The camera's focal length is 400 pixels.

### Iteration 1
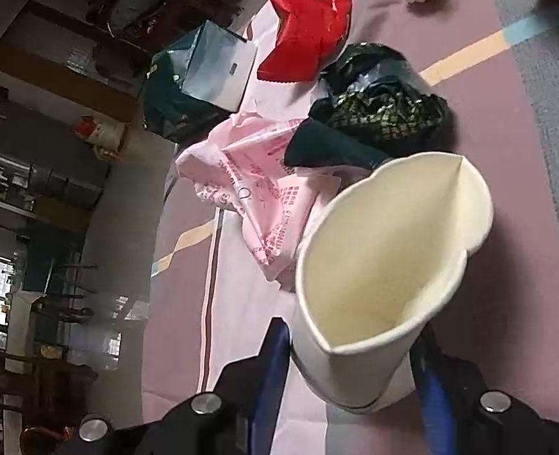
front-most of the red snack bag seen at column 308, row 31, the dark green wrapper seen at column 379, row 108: the dark green wrapper
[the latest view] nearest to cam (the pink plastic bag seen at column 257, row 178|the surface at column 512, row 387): the surface at column 512, row 387

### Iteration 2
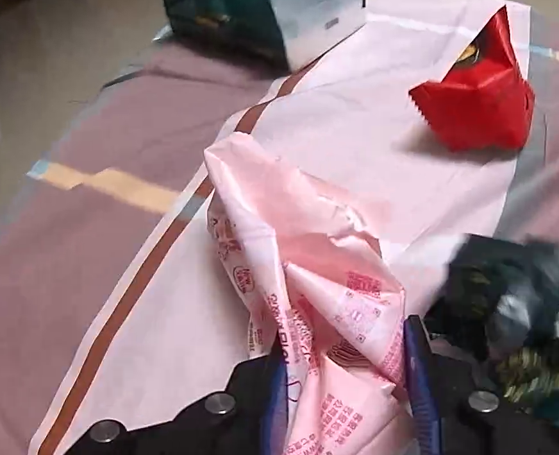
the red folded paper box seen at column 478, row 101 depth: 16 cm
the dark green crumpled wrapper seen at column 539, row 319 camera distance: 9 cm

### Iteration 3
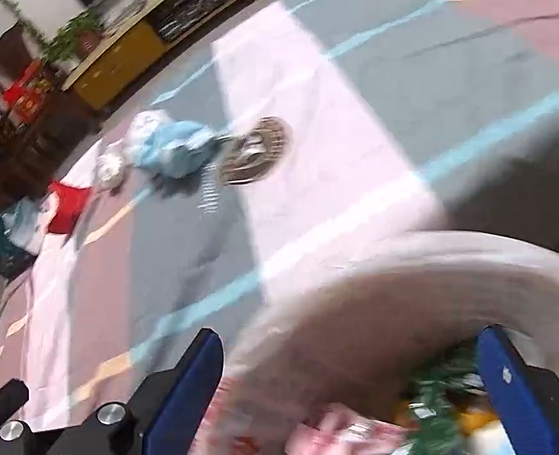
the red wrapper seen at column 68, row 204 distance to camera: 54 cm
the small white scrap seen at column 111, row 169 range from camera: 50 cm

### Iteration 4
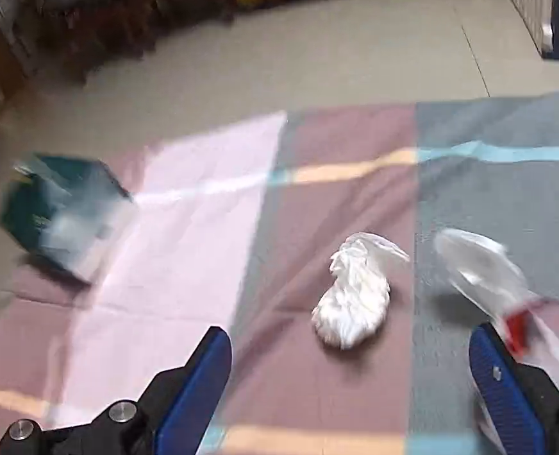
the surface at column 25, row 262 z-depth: 38 cm
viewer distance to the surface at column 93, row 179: 32 cm
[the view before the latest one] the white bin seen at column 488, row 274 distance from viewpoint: 20 cm
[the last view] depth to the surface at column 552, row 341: 12 cm
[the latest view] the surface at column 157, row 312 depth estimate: 28 cm
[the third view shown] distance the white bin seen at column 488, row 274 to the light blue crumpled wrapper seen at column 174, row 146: 33 cm
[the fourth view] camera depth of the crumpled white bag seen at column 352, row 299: 20 cm
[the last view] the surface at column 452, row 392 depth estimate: 18 cm
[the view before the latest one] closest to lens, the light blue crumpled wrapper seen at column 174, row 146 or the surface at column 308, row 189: the surface at column 308, row 189
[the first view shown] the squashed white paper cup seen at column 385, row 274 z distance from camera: 11 cm
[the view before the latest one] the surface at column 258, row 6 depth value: 206 cm
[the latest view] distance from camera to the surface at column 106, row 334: 28 cm
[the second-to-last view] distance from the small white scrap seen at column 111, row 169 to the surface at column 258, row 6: 197 cm
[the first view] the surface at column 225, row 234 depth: 33 cm
